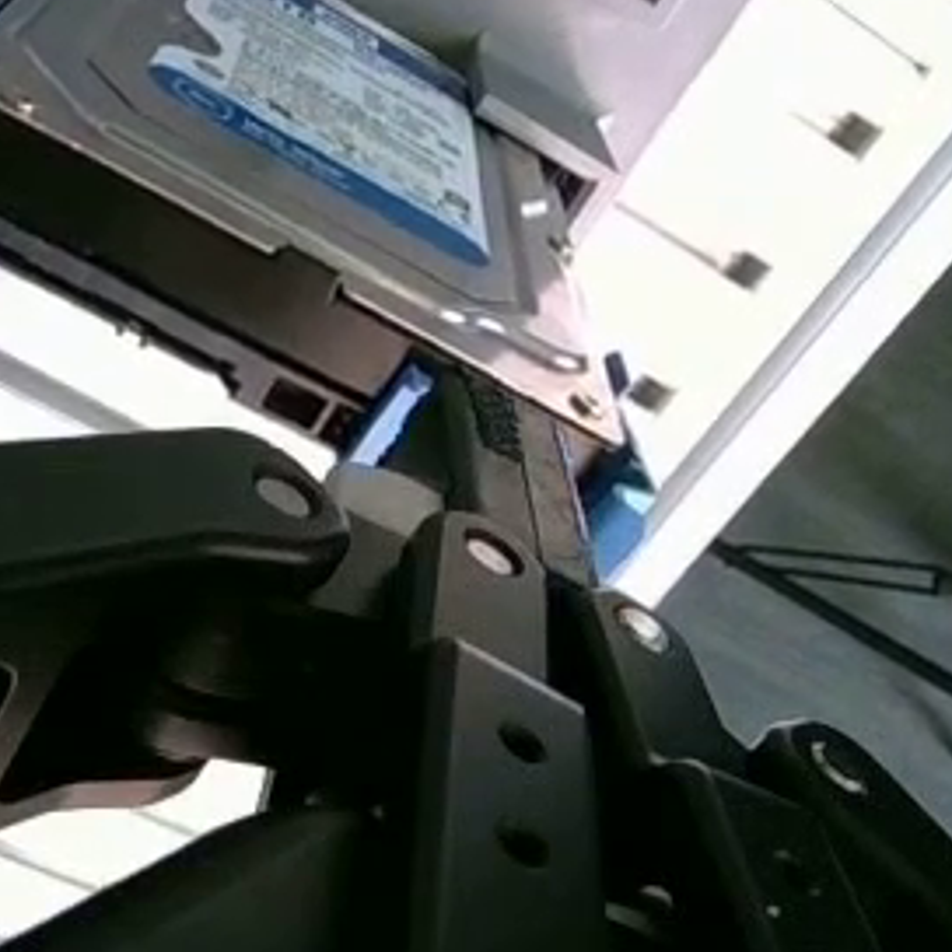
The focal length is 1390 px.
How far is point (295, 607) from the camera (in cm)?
11.1
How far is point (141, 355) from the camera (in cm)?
35.5
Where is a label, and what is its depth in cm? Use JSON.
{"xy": [323, 89], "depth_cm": 23.7}
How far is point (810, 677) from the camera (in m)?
1.467
